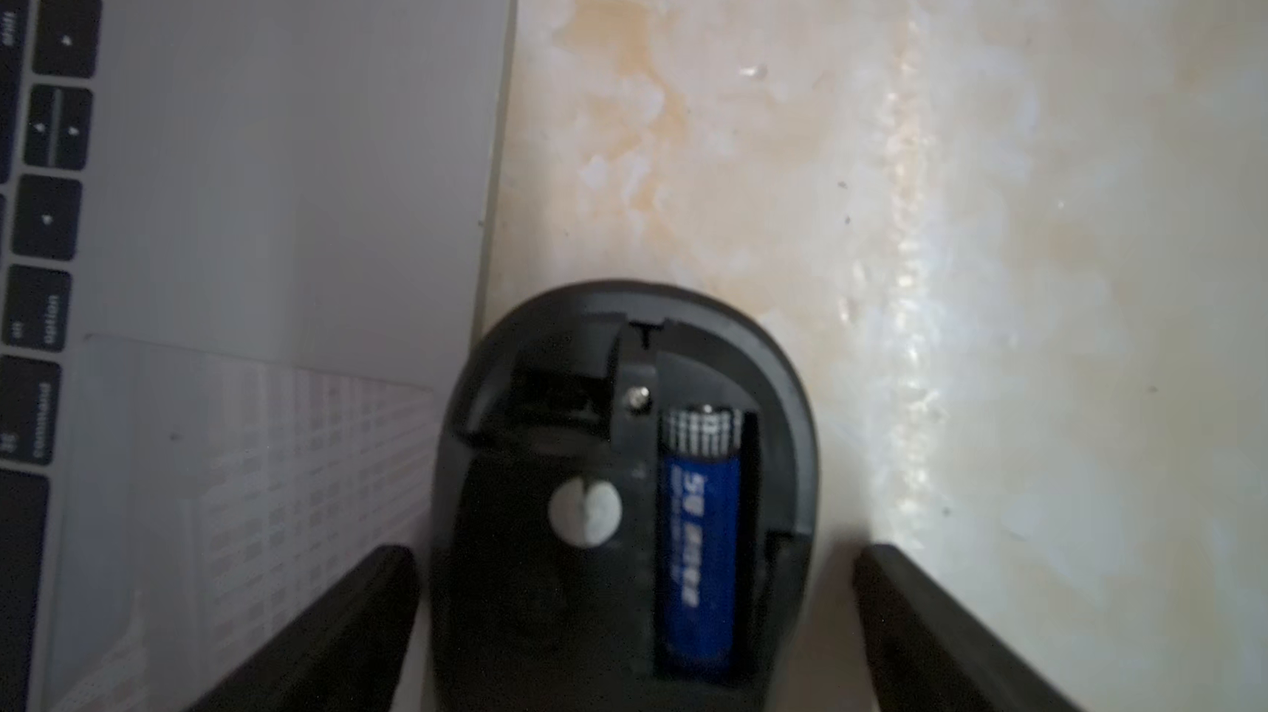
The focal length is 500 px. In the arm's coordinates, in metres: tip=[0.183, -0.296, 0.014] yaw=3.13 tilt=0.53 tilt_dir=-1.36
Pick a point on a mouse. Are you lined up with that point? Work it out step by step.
Mouse: pixel (620, 507)
Spot straight below the gripper: (629, 574)
Error right in the image ≈ 0.003 m
Error up in the image ≈ 0.021 m
Image right, in the arm's axes = (cos(yaw), sin(yaw)) = (cos(3.13), sin(3.13)) = (-1.000, 0.012)
Image up, in the arm's axes = (-sin(yaw), cos(yaw)) = (-0.012, -1.000)
Move = error right * image right + error up * image up = 0.003 * (-1.000, 0.012) + 0.021 * (-0.012, -1.000) = (-0.003, -0.021) m
Goal = tip + move = (0.183, -0.296) + (-0.003, -0.021) = (0.180, -0.317) m
Length of the move = sqrt((-0.003)^2 + (-0.021)^2) = 0.021 m
Lined up (within 0.02 m)? 0.021 >= 0.02, so no
